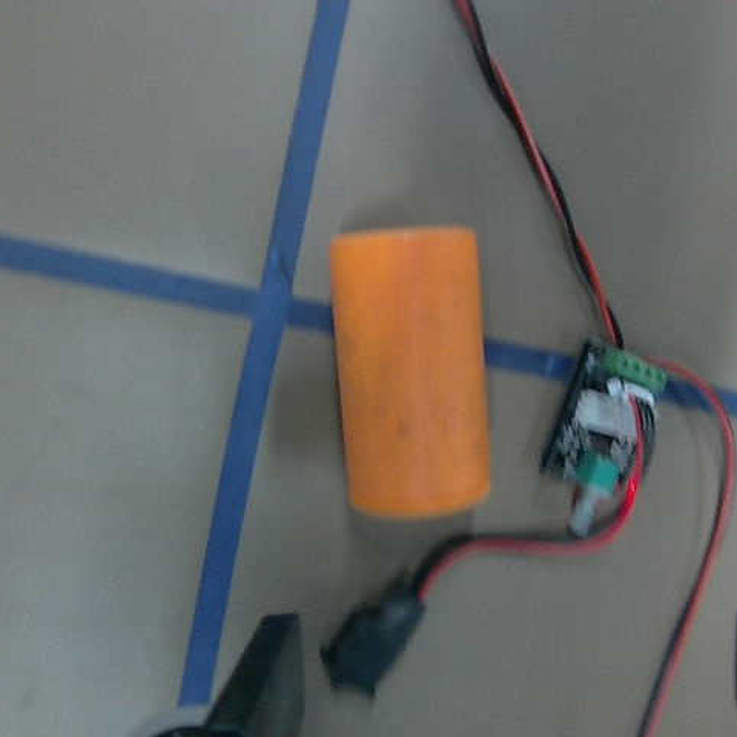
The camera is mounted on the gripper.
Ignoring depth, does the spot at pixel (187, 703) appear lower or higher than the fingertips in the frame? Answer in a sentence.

In the frame, the spot at pixel (187, 703) appears lower than the fingertips.

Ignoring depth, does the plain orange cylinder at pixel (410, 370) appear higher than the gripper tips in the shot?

Yes.

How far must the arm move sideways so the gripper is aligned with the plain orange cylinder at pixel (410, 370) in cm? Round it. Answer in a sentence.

The arm's lateral step to align the jaws with the plain orange cylinder at pixel (410, 370) is 3 cm left.

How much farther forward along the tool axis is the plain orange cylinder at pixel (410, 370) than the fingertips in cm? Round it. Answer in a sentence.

Only counting the approach direction, the plain orange cylinder at pixel (410, 370) is forward of the fingertip plane by 6 cm.

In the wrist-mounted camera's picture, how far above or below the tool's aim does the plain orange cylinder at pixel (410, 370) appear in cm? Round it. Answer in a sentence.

In the wrist camera image, the vertical offset of the plain orange cylinder at pixel (410, 370) from the gripper's pointing line is 5 cm up.

